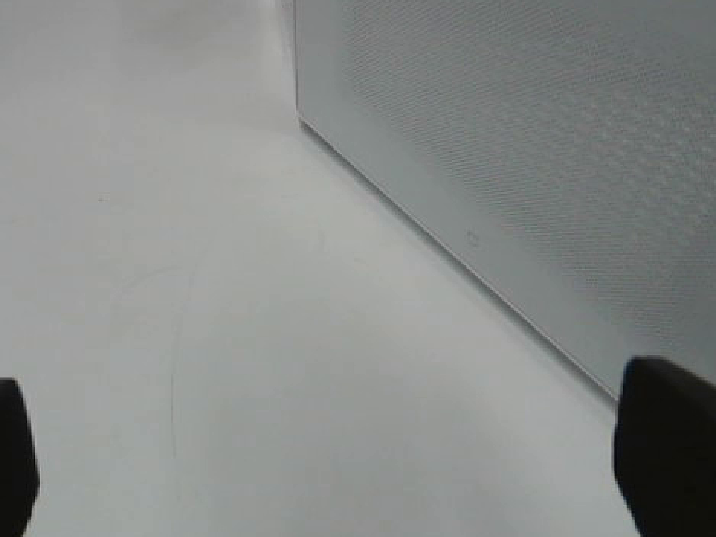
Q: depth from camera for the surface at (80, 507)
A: 35 centimetres
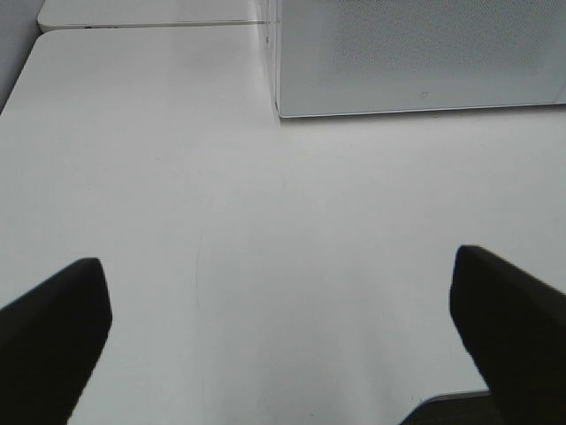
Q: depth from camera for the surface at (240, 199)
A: 47 centimetres
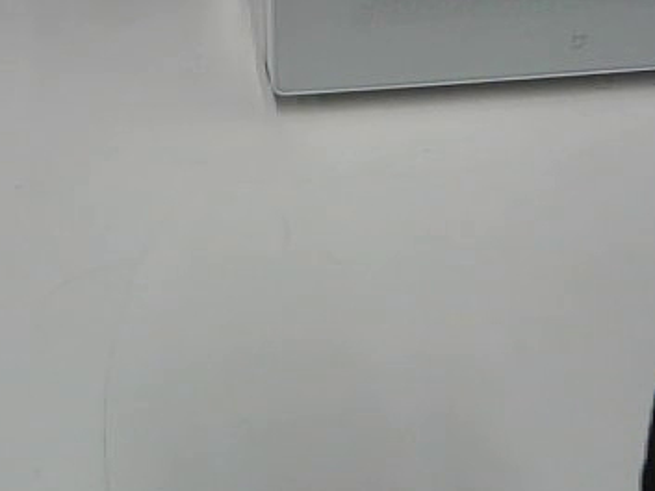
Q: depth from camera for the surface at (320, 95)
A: 56 centimetres
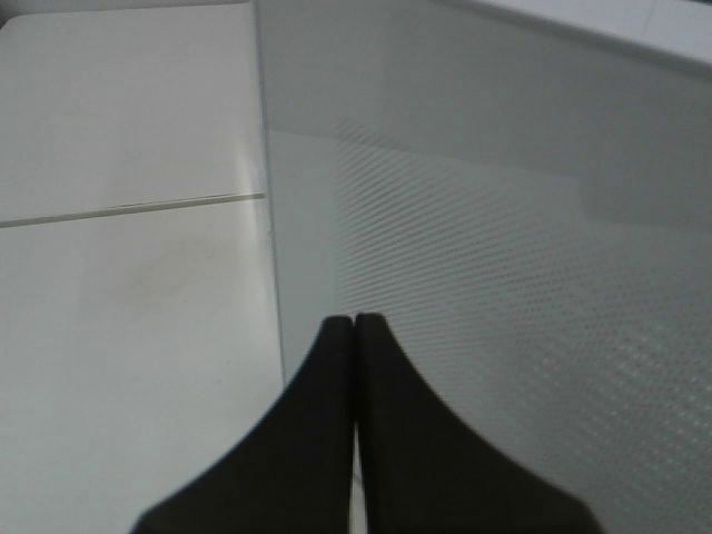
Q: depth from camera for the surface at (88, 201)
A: 52 centimetres
